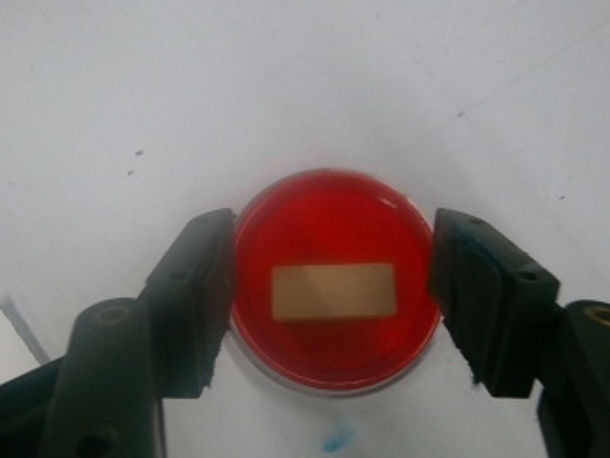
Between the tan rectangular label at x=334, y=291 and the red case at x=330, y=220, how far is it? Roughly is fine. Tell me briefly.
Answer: 4 centimetres or so.
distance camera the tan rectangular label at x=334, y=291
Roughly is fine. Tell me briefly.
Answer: 12 centimetres or so.
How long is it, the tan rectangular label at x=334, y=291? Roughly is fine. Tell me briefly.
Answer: I make the tan rectangular label at x=334, y=291 about 4 centimetres.
